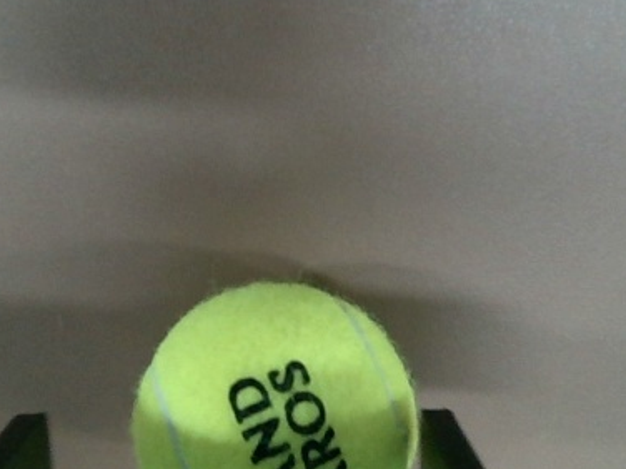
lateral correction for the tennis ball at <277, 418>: Right.
